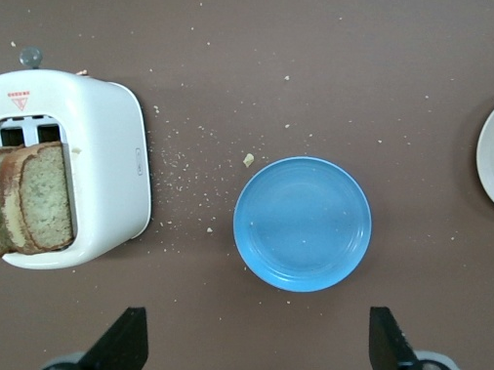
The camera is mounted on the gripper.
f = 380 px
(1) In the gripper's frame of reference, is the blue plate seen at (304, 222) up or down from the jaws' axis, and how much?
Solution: Down 4.6 cm.
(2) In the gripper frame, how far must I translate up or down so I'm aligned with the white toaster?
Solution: Up 5.3 cm.
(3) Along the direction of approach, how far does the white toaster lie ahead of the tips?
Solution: 26.3 cm.
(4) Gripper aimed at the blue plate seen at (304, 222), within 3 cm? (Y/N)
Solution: N.
